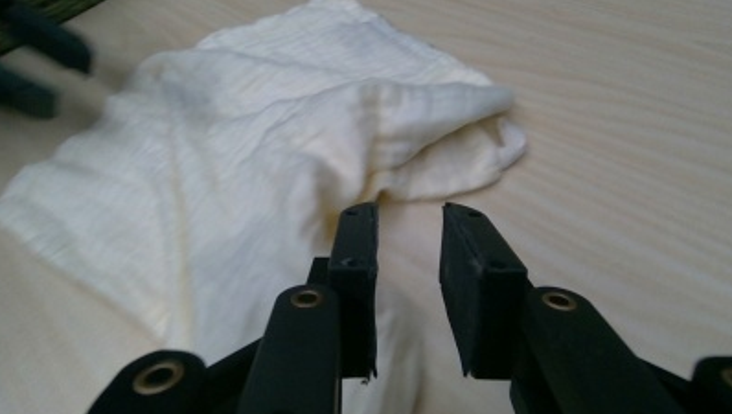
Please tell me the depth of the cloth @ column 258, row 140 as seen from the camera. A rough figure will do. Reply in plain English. The image puts the cloth @ column 258, row 140 at a depth of 212mm.
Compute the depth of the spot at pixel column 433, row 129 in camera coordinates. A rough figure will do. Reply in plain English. In camera coordinates, the spot at pixel column 433, row 129 has a depth of 187mm.
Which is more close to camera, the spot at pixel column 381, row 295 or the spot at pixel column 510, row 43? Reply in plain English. When the spot at pixel column 381, row 295 and the spot at pixel column 510, row 43 are compared by distance to the camera, the closer is the spot at pixel column 381, row 295.
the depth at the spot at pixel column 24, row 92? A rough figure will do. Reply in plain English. The depth of the spot at pixel column 24, row 92 is 194mm.
